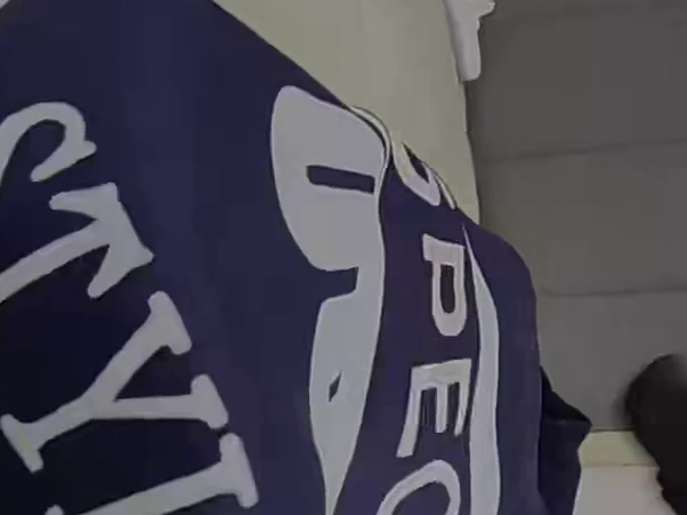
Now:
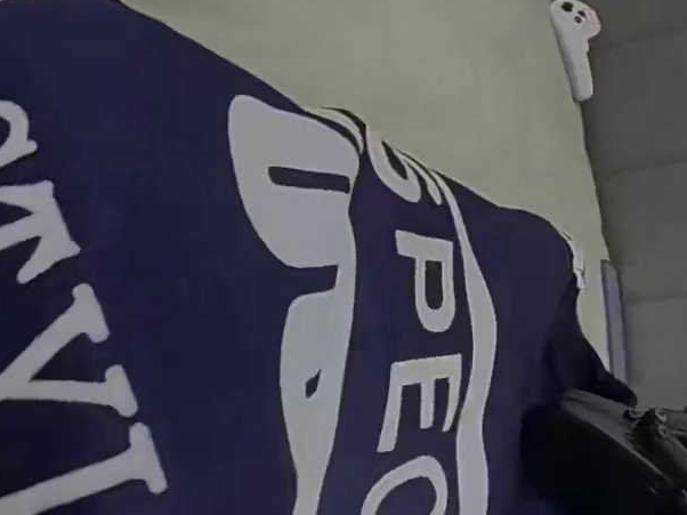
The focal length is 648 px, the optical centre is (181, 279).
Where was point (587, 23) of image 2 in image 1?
[479, 0]
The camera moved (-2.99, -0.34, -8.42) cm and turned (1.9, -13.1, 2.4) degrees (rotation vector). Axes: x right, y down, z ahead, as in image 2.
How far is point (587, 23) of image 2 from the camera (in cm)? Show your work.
In image 1: (479, 0)
Lens distortion: too large to triangulate
Depth by eye ≈ 64.3 cm
